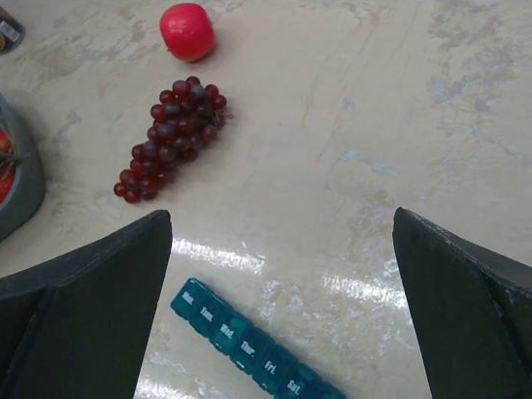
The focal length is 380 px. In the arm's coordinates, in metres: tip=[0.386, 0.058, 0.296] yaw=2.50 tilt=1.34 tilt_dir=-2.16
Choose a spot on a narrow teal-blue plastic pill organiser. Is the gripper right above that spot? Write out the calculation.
Narrow teal-blue plastic pill organiser: pixel (251, 349)
Going straight down, the gripper lands at: (345, 306)
Error right in the picture: about -0.092 m
Error up in the picture: about -0.042 m
Picture right, in the arm's axes = (cos(yaw), sin(yaw)) = (cos(2.50), sin(2.50)) = (-0.801, 0.598)
Picture up, in the arm's axes = (-sin(yaw), cos(yaw)) = (-0.598, -0.801)
Move = error right * picture right + error up * picture up = -0.092 * (-0.801, 0.598) + (-0.042) * (-0.598, -0.801) = (0.099, -0.021) m
Goal = tip + move = (0.386, 0.058) + (0.099, -0.021) = (0.485, 0.037) m
Distance to move = sqrt(0.099^2 + (-0.021)^2) = 0.101 m
Lined up (within 0.02 m)? 0.101 >= 0.02, so no
